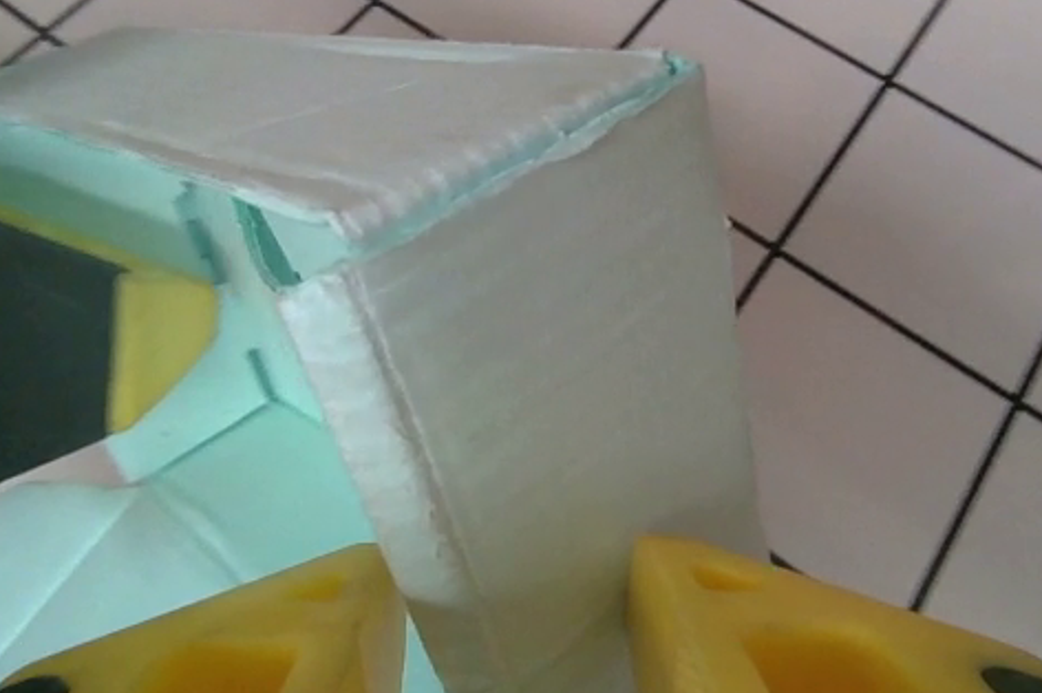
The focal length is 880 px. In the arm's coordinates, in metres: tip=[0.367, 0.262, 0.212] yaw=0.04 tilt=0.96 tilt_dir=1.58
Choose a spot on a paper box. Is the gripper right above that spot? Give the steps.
Paper box: at (519, 299)
Going straight down, the gripper lands at: (515, 584)
Gap right in the image ≈ -0.001 m
Gap up in the image ≈ 0.020 m
Image right, in the arm's axes = (cos(yaw), sin(yaw)) = (cos(0.04), sin(0.04)) = (0.999, 0.040)
Image up, in the arm's axes = (-sin(yaw), cos(yaw)) = (-0.040, 0.999)
Move = gap right · image right + gap up · image up = -0.001 · (0.999, 0.040) + 0.020 · (-0.040, 0.999) = (-0.002, 0.020) m
Goal = tip + move = (0.367, 0.262) + (-0.002, 0.020) = (0.365, 0.282) m
Distance to move = √((-0.002)² + 0.020²) = 0.02010 m
Lined up (within 0.02 m)? 0.02010 ≥ 0.02, so no
